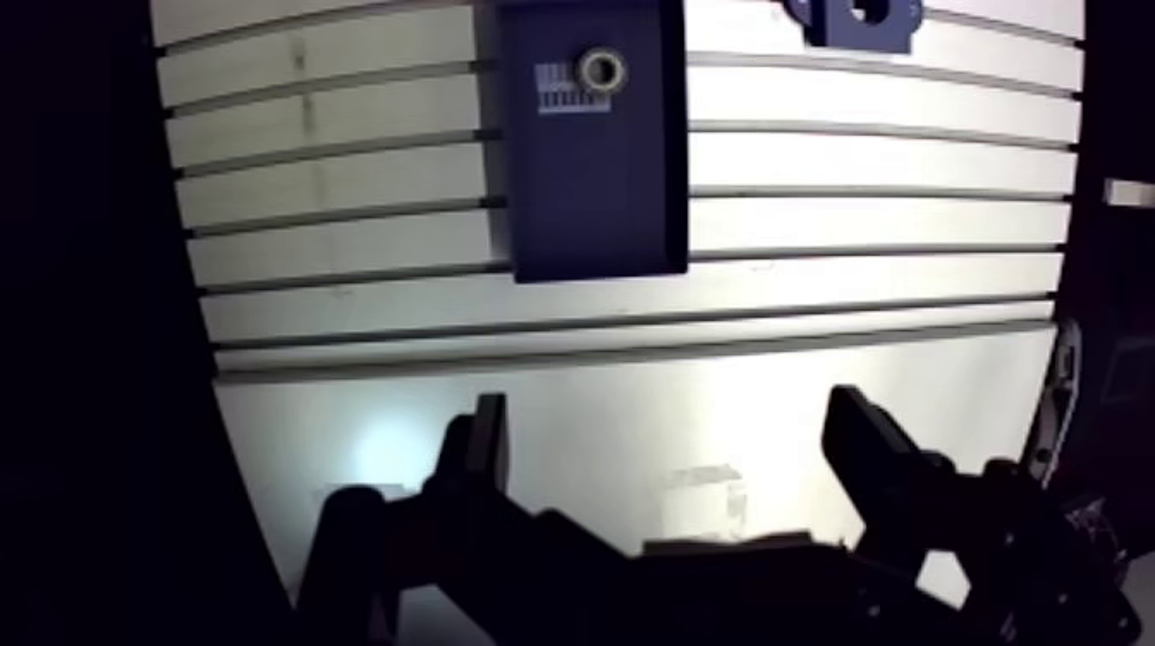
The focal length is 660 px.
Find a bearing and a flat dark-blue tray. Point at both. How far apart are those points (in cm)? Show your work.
Bearing: at (602, 71), depth ≈ 43.0 cm
Flat dark-blue tray: at (593, 198), depth ≈ 46.9 cm
Gap across the image ≈ 8.4 cm
Depth gap = 46.9 - 43.0 = 3.9 cm
Total distance = √(gap across the image² + depth gap²) = √(8.4² + 3.9²) = 9.3 cm
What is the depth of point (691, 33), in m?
0.427
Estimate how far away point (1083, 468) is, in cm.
181.3
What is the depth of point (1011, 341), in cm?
52.2
